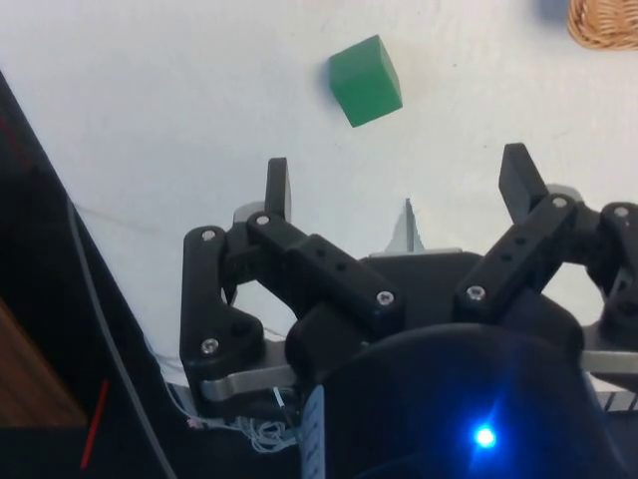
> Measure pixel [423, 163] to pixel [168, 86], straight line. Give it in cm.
Straight-line distance, pixel [423, 163] to pixel [168, 86]: 27.0 centimeters.
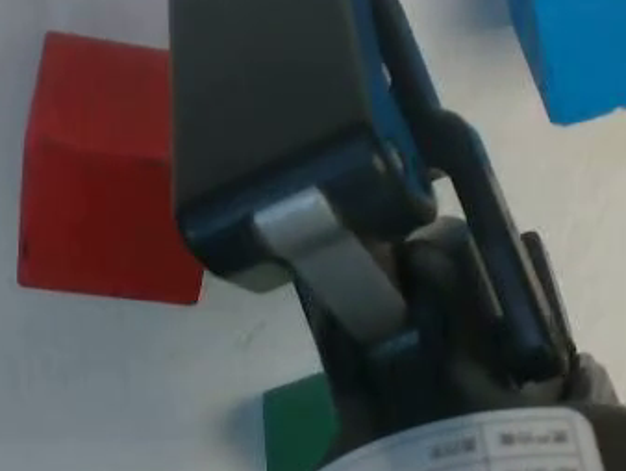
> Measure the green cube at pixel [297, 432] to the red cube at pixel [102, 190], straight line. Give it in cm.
Straight-line distance, the green cube at pixel [297, 432] to the red cube at pixel [102, 190]: 14.3 centimeters.
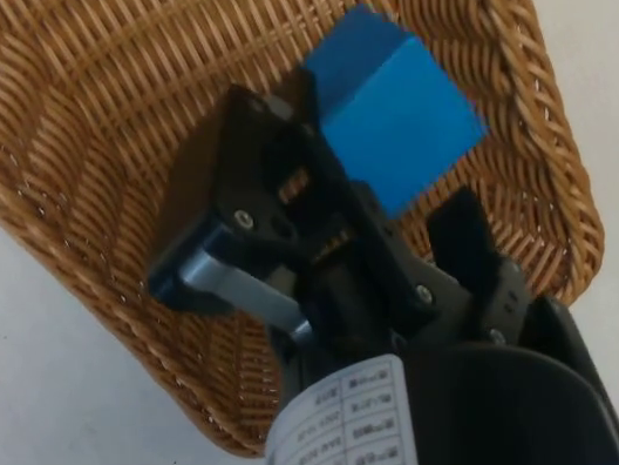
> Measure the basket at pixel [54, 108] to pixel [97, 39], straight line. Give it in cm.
Straight-line distance, the basket at pixel [54, 108] to pixel [97, 39]: 3.0 centimeters.
